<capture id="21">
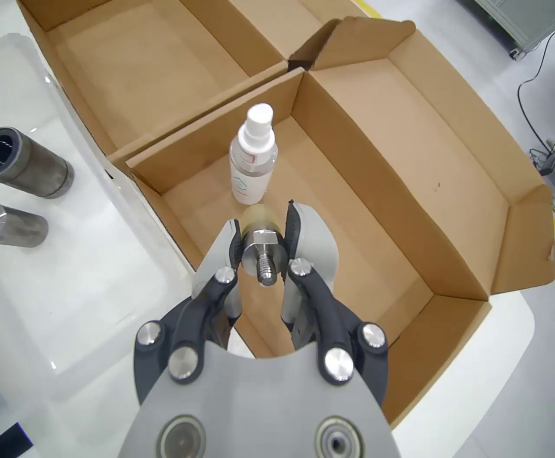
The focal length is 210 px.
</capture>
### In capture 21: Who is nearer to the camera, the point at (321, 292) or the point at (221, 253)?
point at (321, 292)

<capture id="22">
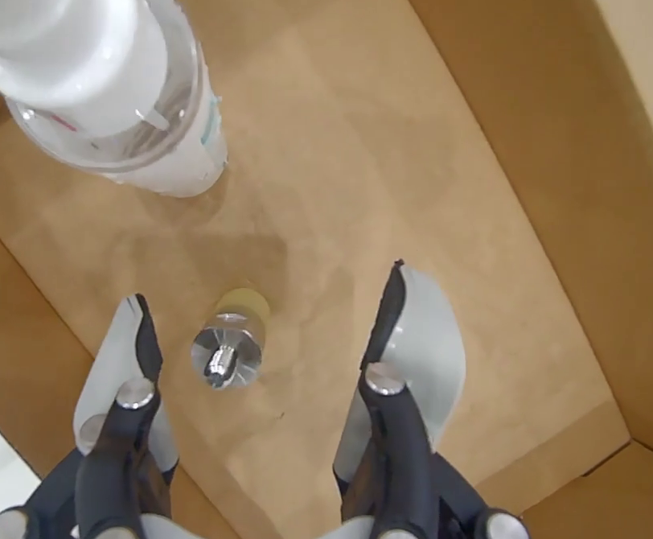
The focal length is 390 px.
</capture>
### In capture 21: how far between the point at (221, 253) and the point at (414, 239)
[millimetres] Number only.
237

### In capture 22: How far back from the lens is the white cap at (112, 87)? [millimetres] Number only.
56

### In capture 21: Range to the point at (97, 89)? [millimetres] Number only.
257

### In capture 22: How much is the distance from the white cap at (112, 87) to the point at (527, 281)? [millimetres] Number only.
190

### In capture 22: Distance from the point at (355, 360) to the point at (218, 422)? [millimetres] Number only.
72

